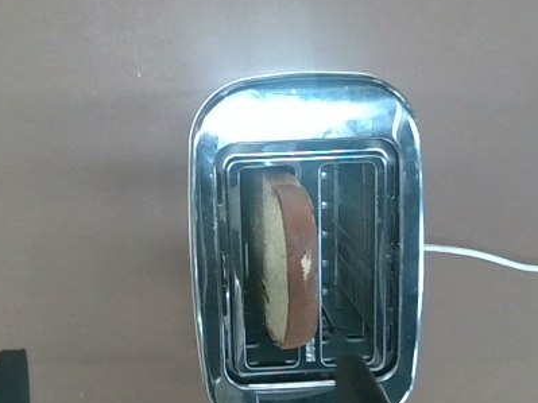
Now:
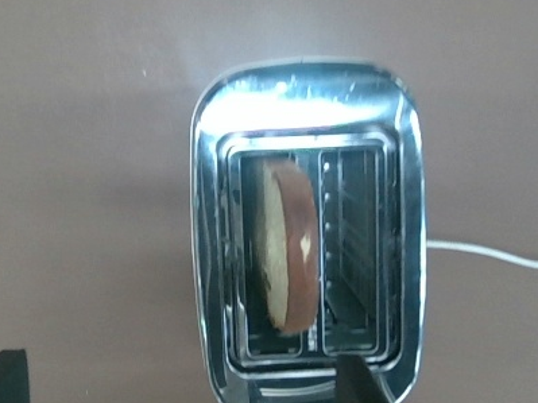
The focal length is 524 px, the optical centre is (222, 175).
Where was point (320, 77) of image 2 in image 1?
[320, 92]
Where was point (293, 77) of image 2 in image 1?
[293, 91]
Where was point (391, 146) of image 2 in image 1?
[391, 159]
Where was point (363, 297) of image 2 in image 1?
[360, 306]
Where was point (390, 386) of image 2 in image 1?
[388, 393]
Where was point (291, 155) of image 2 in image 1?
[291, 168]
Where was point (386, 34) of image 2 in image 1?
[384, 37]
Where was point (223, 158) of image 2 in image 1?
[222, 170]
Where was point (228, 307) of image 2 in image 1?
[226, 319]
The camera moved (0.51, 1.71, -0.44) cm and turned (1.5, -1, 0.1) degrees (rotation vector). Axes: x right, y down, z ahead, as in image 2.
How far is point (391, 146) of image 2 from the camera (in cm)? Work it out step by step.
Same point in image 1: (391, 159)
Lens distortion: small
With the camera's turn undone = (391, 159) rotated by (-1.5, 1, -0.1) degrees = (401, 172)
Disparity in y = 172 - 146 = 26 px
Pixels from centre = 172 - 175 = -3 px
Depth = (focal length * move down - pixels from centre * move ahead) / disparity = (524 * 1.71 - (-3) * (-0.44)) / 26 = (896.04 - 1.32) / 26 = 894.72 / 26 = 34.4 cm
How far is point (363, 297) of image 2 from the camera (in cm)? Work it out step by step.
Same point in image 1: (360, 306)
Lens distortion: small
With the camera's turn undone = (360, 306) rotated by (-1.5, 1, -0.1) degrees = (371, 321)
Disparity in y = 321 - 297 = 24 px
Pixels from centre = 321 - 175 = 146 px
Depth = (focal length * move down - pixels from centre * move ahead) / disparity = (524 * 1.71 - 146 * (-0.44)) / 24 = (896.04 - (-64.24)) / 24 = 960.28 / 24 = 40.0 cm
